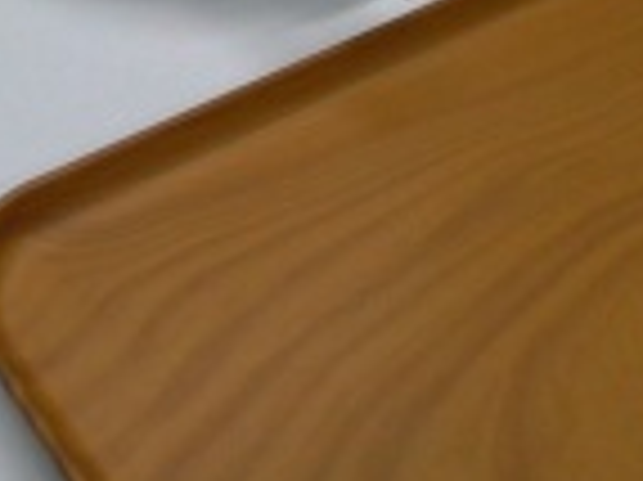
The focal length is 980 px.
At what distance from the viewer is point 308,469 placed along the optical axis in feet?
0.68

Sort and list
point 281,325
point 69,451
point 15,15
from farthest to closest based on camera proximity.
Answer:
point 15,15 > point 281,325 > point 69,451

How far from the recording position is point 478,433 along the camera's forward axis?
0.22 meters

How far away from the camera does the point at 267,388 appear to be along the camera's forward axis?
8.62 inches

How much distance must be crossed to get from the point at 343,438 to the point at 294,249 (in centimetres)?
5.4

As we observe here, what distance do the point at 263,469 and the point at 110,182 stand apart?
88mm

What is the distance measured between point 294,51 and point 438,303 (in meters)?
0.11

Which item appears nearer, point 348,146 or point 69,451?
point 69,451

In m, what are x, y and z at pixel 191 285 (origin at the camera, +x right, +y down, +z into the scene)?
(-0.032, 0.011, 0.236)

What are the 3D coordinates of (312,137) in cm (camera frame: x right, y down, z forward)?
(-0.4, -2.9, 27.5)

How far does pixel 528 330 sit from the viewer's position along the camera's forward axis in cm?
23.7

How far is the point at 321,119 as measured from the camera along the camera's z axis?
281 millimetres

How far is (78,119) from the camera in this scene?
0.28 metres

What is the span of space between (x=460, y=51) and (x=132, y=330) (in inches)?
5.55

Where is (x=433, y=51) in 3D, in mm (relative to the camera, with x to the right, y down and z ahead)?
(32, -57, 305)

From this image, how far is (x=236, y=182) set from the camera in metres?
0.26

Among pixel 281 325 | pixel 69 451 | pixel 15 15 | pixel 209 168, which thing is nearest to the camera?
pixel 69 451

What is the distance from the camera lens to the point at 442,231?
0.26 metres

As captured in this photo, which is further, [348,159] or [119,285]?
[348,159]

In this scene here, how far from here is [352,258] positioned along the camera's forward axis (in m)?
0.25

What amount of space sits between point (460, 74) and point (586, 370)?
0.346 ft

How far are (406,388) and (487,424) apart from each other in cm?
1.8
